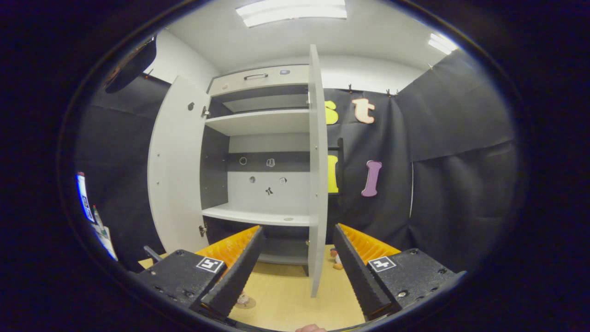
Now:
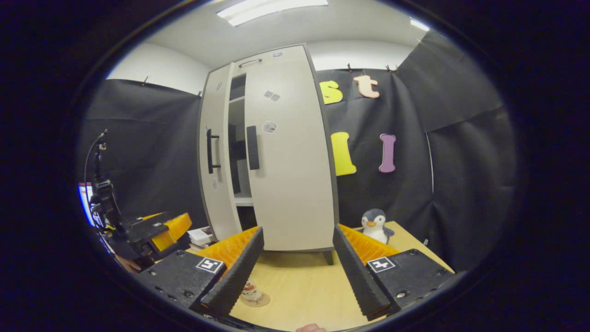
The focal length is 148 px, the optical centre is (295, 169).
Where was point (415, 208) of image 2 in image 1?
[391, 230]
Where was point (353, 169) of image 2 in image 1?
[336, 191]
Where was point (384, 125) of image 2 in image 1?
[373, 151]
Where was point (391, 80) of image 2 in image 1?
[389, 106]
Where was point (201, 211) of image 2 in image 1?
hidden
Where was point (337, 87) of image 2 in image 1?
[334, 109]
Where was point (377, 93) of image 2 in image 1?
[372, 118]
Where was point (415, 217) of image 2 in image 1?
[390, 239]
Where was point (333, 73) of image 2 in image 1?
[333, 92]
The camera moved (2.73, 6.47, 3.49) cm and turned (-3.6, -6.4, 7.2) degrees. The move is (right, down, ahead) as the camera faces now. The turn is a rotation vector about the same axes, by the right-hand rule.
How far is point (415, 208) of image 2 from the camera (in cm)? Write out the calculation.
Match in image 1: (391, 230)
Lens distortion: too large to triangulate
Depth: about 84.2 cm
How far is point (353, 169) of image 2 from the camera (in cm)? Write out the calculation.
Match in image 1: (336, 191)
Lens distortion: small
Corrected for the turn = (336, 191) rotated by (3.6, 6.4, -7.2) degrees = (356, 176)
Shift in y = 176 - 169 = 7 px, too small to triangulate
Depth: about 94.3 cm
